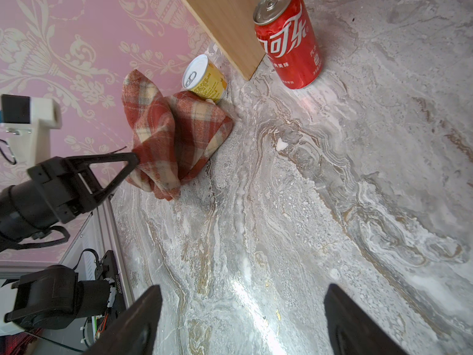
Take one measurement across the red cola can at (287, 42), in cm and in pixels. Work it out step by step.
True size ≈ 6.7 cm
Edges: (264, 49), (314, 34)
Apparent size = √((314 - 264)² + (49 - 34)²) = 52 px
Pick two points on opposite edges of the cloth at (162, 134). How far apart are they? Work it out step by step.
True size ≈ 19.6 cm
Edges: (137, 186), (185, 91)
Apparent size = √((185 - 137)² + (186 - 91)²) = 106 px
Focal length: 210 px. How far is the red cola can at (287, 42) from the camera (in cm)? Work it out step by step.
Distance from the camera = focal length · true size / apparent size = 210 · 6.7 / 52 = 27.1 cm
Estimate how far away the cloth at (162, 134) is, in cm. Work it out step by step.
Distance from the camera = focal length · true size / apparent size = 210 · 19.6 / 106 = 38.8 cm
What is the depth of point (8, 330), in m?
0.327
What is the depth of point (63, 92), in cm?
47.9
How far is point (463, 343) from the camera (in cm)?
16.3
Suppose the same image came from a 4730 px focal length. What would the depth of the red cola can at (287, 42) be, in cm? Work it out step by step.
Distance from the camera = focal length · true size / apparent size = 4730 · 6.7 / 52 = 609.4 cm
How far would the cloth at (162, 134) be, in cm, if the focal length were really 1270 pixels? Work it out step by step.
Distance from the camera = focal length · true size / apparent size = 1270 · 19.6 / 106 = 234.8 cm
